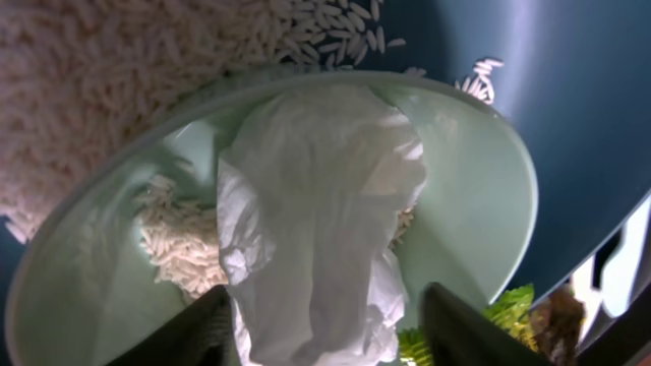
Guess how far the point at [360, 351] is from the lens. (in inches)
Roughly 2.9 in from the viewpoint.

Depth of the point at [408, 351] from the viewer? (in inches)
The point at [408, 351] sits about 3.8 in away.

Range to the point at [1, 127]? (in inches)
Roughly 2.9 in from the viewpoint.

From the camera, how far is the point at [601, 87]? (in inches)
It's 3.7 in away.

